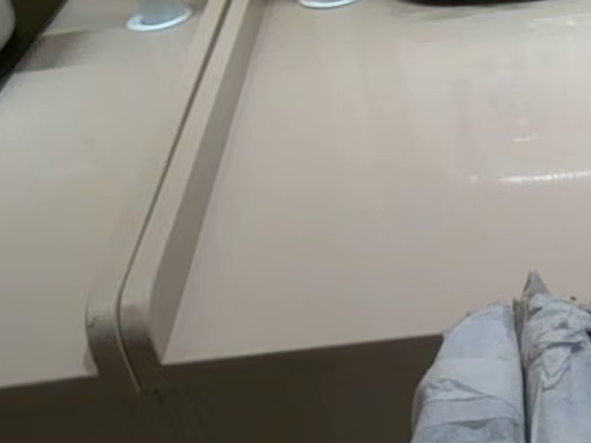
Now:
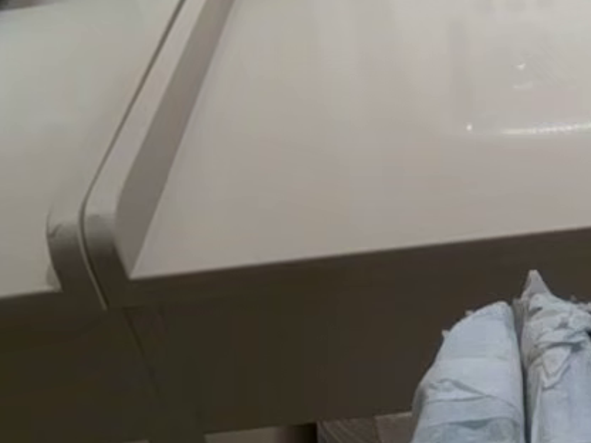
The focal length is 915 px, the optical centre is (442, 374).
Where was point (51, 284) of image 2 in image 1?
[88, 369]
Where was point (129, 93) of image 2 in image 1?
[155, 172]
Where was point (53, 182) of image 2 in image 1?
[84, 260]
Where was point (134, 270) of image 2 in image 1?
[166, 355]
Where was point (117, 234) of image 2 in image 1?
[150, 324]
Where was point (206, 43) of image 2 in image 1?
[224, 114]
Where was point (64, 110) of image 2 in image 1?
[91, 182]
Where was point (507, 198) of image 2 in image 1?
[512, 286]
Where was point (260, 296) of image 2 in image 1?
[283, 378]
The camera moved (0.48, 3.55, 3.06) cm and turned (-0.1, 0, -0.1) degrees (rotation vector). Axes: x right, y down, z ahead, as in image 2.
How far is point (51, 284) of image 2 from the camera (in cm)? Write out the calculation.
Same point in image 1: (88, 369)
Lens distortion: small
With the camera's turn undone = (88, 369) rotated by (0.1, 0, 0.1) degrees = (88, 367)
Shift in y = 367 - 284 = 83 px
Pixels from centre = 367 - 374 = -7 px
Depth = (focal length · move down - pixels from centre · move ahead) / shift = (915 · 3.55 - (-7) · 3.06) / 83 = (3248.25 - (-21.42)) / 83 = 3269.67 / 83 = 39.4 cm
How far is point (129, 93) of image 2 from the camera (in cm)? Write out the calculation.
Same point in image 1: (155, 172)
Lens distortion: small
With the camera's turn undone = (155, 172) rotated by (0.1, 0, 0.1) degrees = (155, 170)
Shift in y = 170 - 93 = 77 px
Pixels from centre = 170 - 374 = -204 px
Depth = (focal length · move down - pixels from centre · move ahead) / shift = (915 · 3.55 - (-204) · 3.06) / 77 = (3248.25 - (-624.24)) / 77 = 3872.49 / 77 = 50.3 cm
